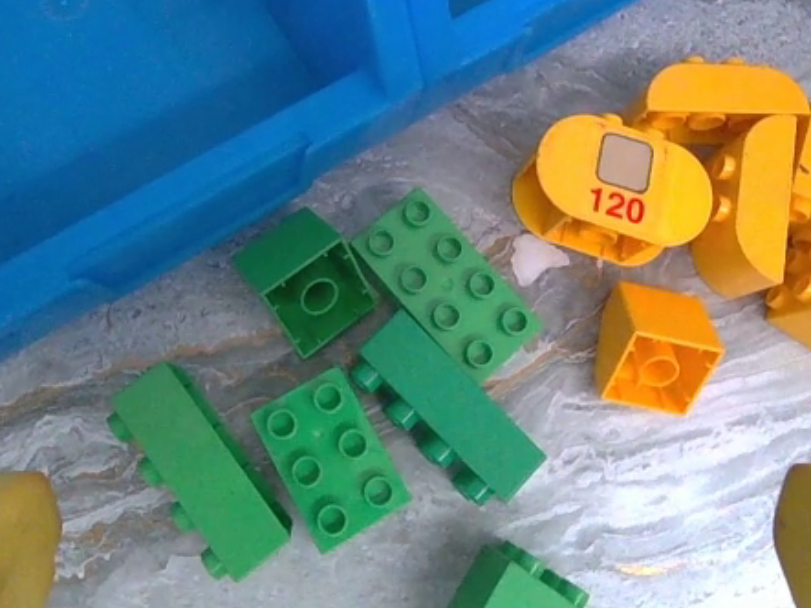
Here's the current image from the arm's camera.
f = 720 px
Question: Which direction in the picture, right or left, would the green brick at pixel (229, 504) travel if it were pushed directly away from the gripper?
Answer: Left.

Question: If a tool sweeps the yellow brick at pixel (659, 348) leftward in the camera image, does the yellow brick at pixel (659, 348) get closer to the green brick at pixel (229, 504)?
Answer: Yes.

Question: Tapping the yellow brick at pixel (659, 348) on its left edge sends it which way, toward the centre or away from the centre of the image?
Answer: Away from the centre.

